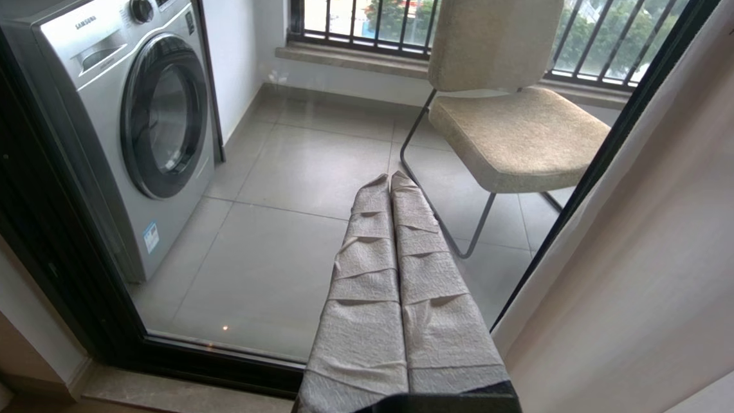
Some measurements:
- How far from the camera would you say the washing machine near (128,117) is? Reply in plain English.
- Seen from the camera, the washing machine near (128,117) lies at a depth of 97.9 centimetres.
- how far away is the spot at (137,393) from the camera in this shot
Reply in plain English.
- The range from the camera to the spot at (137,393) is 104.1 centimetres.
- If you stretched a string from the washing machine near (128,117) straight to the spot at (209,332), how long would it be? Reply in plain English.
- distance from the washing machine near (128,117) to the spot at (209,332) is roughly 64.0 centimetres
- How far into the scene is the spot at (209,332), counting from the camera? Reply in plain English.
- In this image, the depth of the spot at (209,332) is roughly 121.0 centimetres.
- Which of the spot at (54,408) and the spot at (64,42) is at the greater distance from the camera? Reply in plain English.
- Ranking the spot at (54,408) and the spot at (64,42) by depth, the farther comes out as the spot at (54,408).
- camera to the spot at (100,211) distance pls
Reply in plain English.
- In this image, the depth of the spot at (100,211) is roughly 97.5 centimetres.
